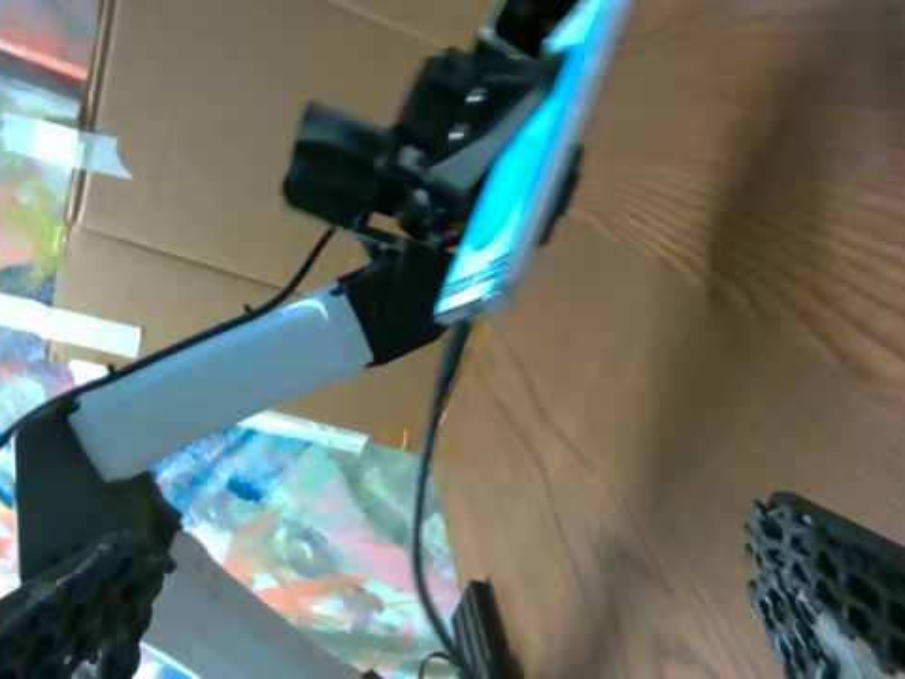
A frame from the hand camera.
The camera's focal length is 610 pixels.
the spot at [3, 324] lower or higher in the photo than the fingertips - Higher.
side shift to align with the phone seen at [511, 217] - 28mm right.
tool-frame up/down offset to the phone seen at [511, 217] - 21mm up.
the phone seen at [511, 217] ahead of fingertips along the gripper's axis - 138mm.
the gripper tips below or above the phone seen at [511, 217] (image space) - Below.
